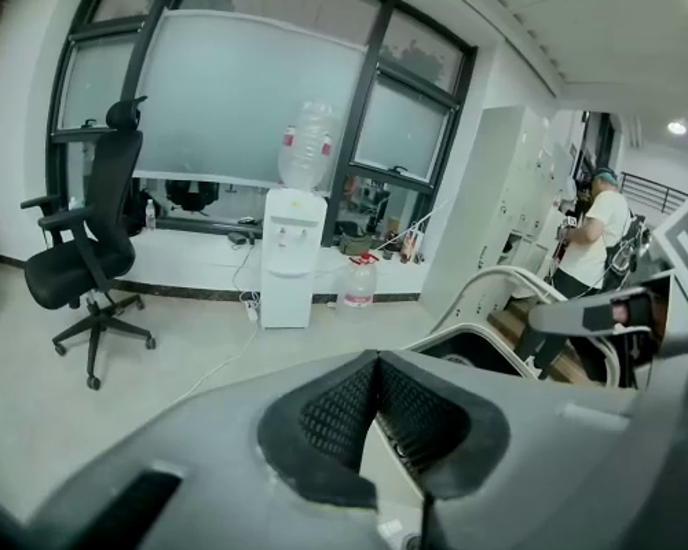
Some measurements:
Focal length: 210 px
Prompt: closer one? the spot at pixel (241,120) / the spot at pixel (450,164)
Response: spot at pixel (241,120)

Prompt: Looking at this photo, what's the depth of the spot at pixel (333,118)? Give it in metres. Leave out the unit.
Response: 0.85

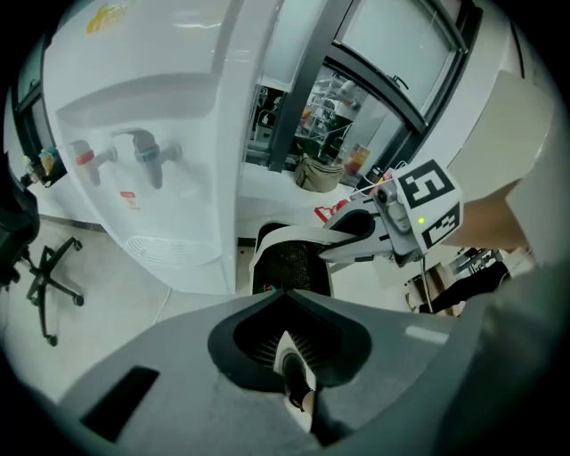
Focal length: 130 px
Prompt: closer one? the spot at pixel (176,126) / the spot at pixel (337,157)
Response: spot at pixel (176,126)

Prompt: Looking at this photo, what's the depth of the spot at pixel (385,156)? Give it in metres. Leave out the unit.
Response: 0.93

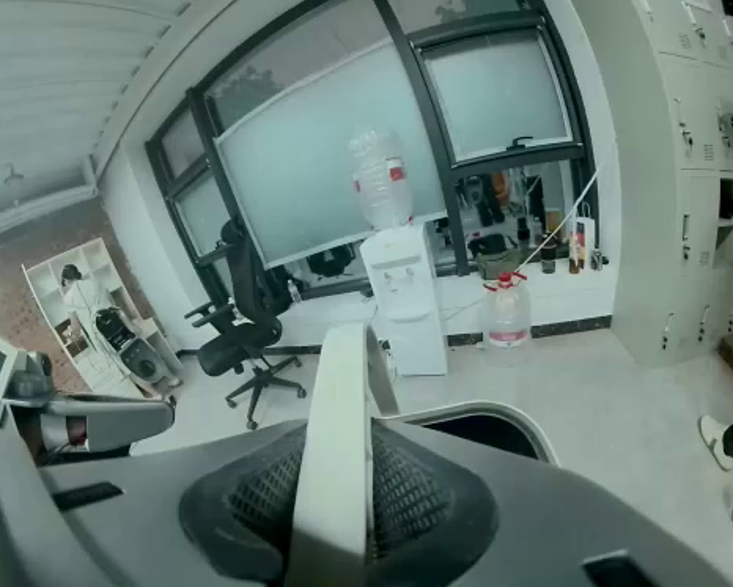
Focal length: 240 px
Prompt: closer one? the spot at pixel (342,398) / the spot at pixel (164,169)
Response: spot at pixel (342,398)

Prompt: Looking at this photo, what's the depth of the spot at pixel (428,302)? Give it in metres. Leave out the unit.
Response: 1.17

